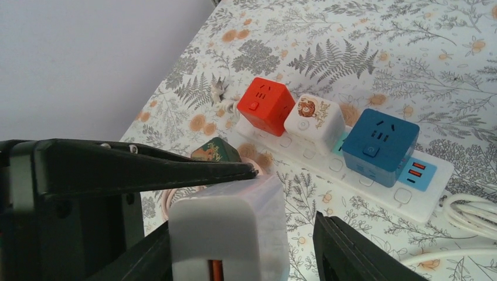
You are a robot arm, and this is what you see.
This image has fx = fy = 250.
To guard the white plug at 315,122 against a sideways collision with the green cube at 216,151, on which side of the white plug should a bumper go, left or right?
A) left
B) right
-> A
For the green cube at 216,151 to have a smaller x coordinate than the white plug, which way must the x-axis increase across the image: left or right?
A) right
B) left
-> A
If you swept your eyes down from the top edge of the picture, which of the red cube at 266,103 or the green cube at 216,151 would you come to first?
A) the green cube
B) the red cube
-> B
